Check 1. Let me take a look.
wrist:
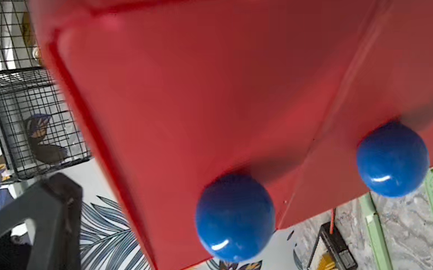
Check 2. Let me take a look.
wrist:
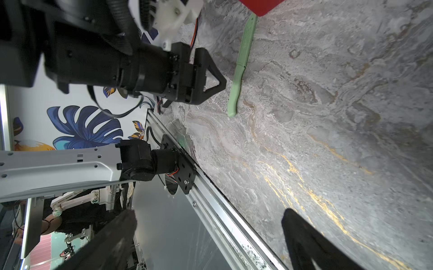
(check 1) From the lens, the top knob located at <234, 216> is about 5 in away.
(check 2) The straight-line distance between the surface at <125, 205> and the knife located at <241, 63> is 37 in.
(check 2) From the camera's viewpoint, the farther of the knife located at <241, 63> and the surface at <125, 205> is the surface at <125, 205>.
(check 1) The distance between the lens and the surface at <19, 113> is 24 in.
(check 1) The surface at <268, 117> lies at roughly 4 in from the camera.
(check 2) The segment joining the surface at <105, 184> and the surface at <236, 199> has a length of 11 in.
